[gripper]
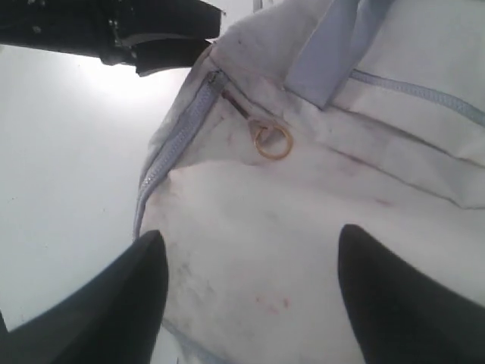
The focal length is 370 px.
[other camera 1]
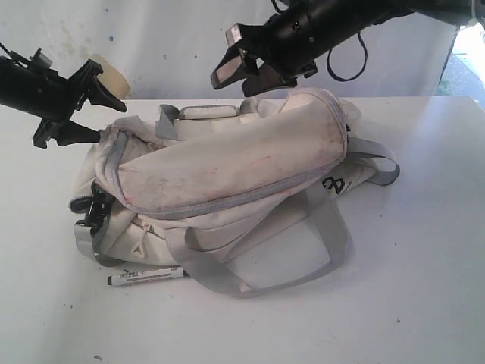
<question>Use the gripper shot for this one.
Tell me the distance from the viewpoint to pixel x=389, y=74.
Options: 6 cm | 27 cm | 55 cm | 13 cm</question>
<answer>27 cm</answer>
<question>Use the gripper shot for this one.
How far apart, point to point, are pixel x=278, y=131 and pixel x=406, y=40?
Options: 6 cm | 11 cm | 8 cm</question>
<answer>11 cm</answer>
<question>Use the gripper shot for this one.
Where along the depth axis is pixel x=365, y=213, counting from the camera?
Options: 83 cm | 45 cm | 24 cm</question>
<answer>24 cm</answer>
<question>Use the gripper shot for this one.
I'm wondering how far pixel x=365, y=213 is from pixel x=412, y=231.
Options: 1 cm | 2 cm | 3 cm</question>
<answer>3 cm</answer>
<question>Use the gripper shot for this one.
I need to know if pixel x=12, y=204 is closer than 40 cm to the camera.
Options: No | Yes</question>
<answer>No</answer>
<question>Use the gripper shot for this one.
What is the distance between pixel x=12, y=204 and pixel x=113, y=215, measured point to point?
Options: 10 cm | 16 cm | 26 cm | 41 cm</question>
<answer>26 cm</answer>
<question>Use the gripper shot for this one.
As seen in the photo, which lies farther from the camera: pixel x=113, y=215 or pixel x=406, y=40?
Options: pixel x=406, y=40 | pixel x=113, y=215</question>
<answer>pixel x=113, y=215</answer>
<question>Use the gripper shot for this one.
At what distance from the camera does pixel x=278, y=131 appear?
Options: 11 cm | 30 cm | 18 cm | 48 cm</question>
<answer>30 cm</answer>
